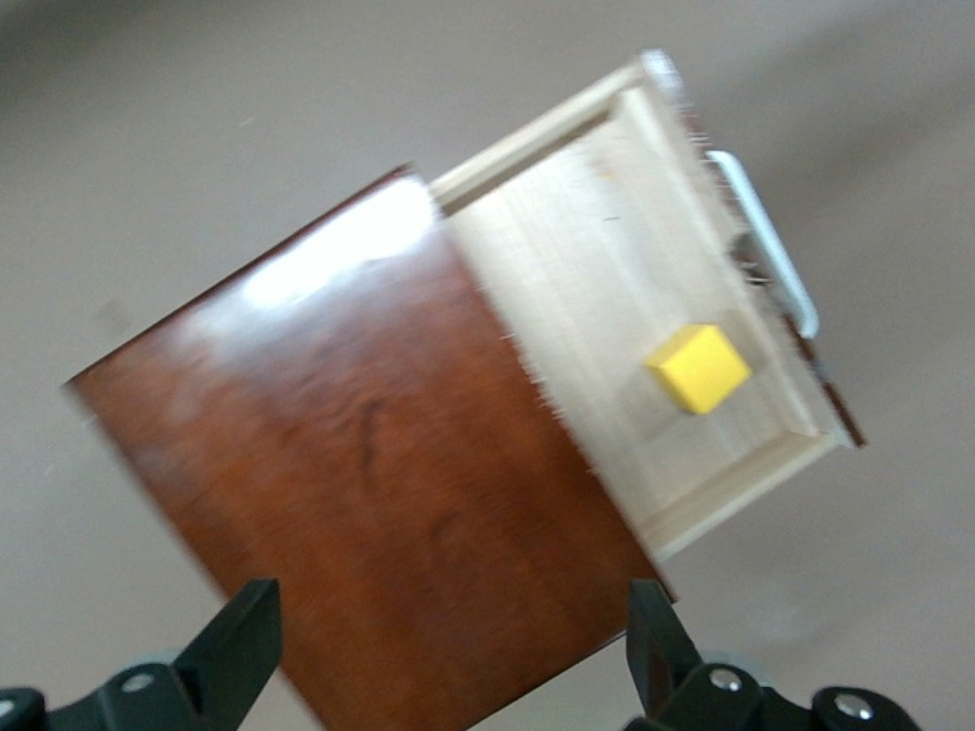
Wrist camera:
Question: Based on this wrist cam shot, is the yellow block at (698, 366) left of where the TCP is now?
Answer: no

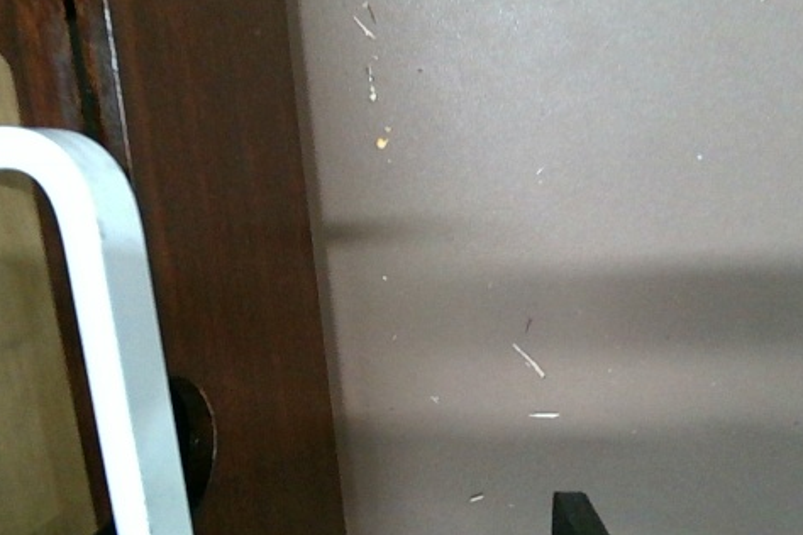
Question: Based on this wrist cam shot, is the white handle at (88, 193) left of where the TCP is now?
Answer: yes

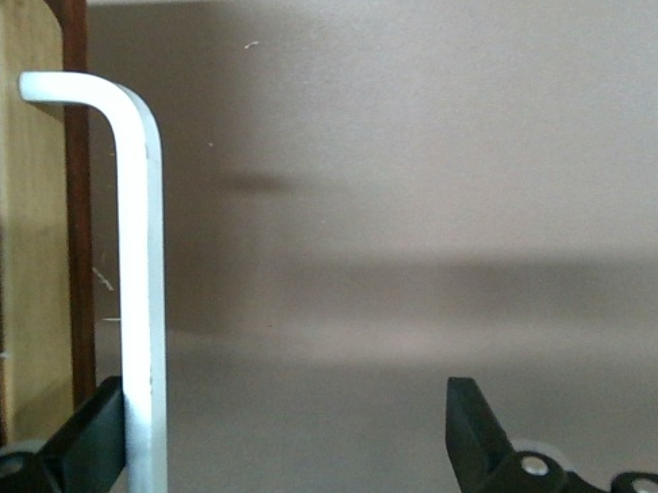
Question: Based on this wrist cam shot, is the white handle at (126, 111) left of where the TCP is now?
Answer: yes

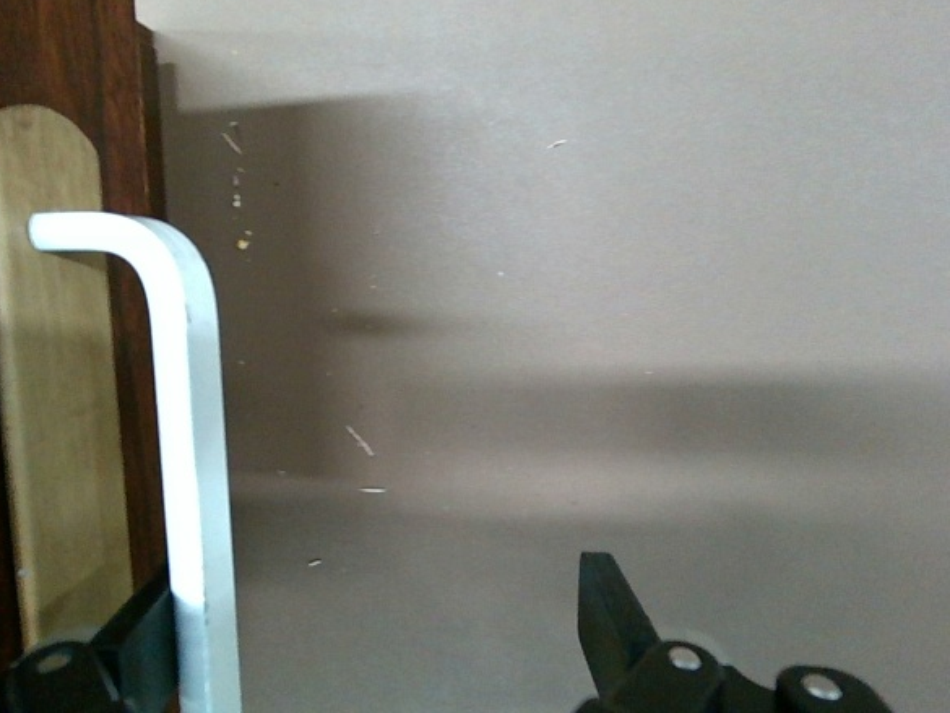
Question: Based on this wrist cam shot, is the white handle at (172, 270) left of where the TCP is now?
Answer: yes

